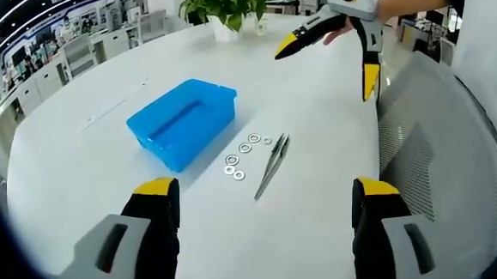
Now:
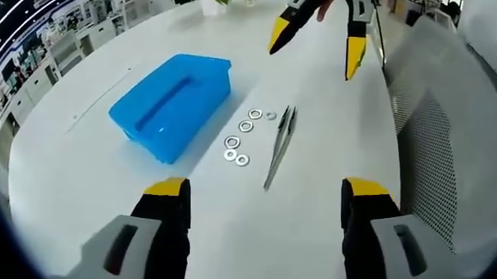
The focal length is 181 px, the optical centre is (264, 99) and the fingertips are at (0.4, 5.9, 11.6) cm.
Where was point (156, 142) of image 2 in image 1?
[168, 152]
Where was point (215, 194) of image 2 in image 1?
[213, 201]
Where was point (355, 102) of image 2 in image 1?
[347, 132]
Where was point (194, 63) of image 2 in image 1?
[204, 89]
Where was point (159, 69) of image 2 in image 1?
[173, 91]
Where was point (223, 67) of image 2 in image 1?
[230, 95]
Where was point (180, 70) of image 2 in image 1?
[192, 94]
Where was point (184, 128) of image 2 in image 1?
[192, 144]
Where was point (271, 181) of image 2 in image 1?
[261, 194]
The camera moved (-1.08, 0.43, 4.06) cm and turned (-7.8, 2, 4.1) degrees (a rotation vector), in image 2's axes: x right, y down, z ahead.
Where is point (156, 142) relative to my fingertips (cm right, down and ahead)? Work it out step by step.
In image 1: (168, 152)
Lens distortion: too large to triangulate
Depth: about 15.6 cm
Right of the camera: about -10.9 cm
Down from the camera: about 4.3 cm
From the fingertips = (right, down, depth) - fingertips = (-10.9, 4.3, 15.6) - (0.4, 5.9, 11.6) = (-11.3, -1.6, 4.0) cm
Would closing now pinch that exact spot? no
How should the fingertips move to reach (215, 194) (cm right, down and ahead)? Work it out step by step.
In image 1: (213, 201)
Lens distortion: too large to triangulate
Depth: about 16.1 cm
Right of the camera: about -5.0 cm
Down from the camera: about 9.7 cm
From the fingertips = (right, down, depth) - fingertips = (-5.0, 9.7, 16.1) - (0.4, 5.9, 11.6) = (-5.4, 3.8, 4.5) cm
Would closing now pinch that exact spot? no
